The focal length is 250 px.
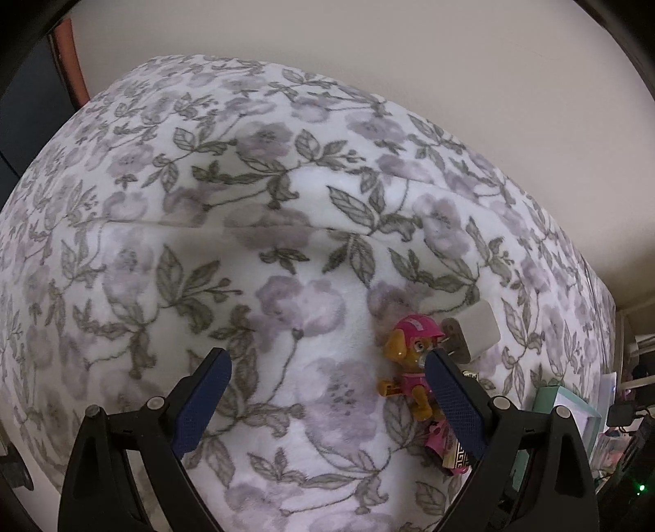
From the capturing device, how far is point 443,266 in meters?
0.215

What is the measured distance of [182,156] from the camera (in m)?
0.213

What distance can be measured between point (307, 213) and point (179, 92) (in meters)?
0.315

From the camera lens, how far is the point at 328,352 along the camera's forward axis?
0.581 ft

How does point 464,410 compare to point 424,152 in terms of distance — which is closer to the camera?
point 464,410

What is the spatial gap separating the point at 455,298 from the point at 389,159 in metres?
0.163

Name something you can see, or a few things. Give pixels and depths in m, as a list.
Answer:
- toy dog (409,368): 0.161 m
- adapter (477,330): 0.174 m

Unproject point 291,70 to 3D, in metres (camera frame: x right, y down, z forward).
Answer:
(-0.056, -0.336, 0.294)

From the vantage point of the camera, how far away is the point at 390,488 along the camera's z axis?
5.79 inches

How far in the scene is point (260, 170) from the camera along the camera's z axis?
0.218m

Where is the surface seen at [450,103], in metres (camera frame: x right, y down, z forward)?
(0.180, -0.257, 0.264)

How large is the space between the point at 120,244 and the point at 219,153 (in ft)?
0.438

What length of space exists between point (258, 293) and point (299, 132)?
18.5 centimetres

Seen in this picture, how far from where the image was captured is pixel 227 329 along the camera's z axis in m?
0.170

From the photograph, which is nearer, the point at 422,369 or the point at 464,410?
the point at 464,410

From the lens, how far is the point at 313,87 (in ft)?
0.930

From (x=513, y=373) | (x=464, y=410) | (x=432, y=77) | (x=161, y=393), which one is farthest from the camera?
(x=432, y=77)

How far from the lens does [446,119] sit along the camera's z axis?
11.30 inches
